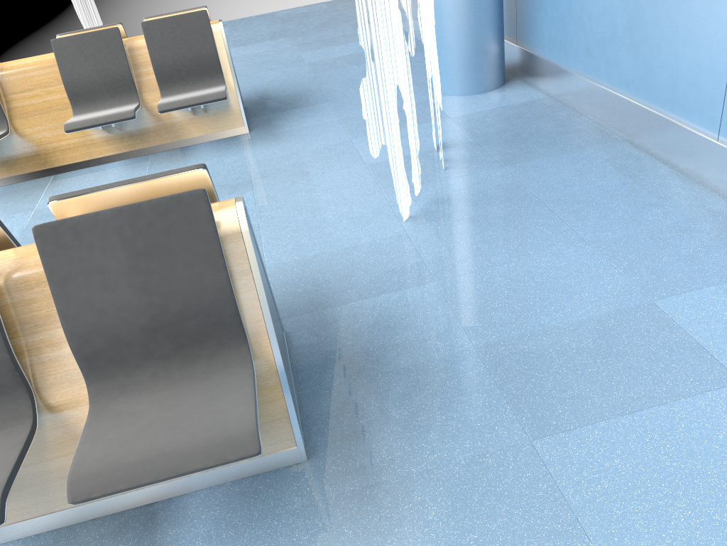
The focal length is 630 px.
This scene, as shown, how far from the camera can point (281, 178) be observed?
4069 mm

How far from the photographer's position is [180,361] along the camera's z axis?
1.90 metres

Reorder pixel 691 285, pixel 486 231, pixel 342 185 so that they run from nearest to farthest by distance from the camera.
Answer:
pixel 691 285
pixel 486 231
pixel 342 185

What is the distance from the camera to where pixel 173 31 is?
4664 mm

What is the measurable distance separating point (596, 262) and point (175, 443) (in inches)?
76.5

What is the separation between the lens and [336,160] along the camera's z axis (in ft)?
13.8

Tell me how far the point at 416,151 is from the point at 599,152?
1.16m

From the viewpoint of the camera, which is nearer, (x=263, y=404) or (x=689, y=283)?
(x=263, y=404)

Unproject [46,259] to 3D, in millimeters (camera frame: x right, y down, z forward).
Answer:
(-890, -37, 1767)

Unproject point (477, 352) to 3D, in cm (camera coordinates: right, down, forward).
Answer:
(43, 30, 238)

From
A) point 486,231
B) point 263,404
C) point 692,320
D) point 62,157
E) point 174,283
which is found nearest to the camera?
point 174,283

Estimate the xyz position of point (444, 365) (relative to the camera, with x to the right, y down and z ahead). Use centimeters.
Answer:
(30, 35, 235)

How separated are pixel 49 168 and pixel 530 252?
3.73 metres

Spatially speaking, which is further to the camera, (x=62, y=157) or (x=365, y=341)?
(x=62, y=157)

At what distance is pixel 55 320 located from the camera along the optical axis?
1.86 meters

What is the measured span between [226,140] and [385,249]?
2.29 meters

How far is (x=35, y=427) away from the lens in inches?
72.6

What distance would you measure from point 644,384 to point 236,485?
140 cm

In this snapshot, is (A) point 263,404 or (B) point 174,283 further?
(A) point 263,404

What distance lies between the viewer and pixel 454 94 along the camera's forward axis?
16.2 ft

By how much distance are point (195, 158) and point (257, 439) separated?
3406 mm

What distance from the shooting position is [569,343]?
235cm

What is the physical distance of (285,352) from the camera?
7.82 ft
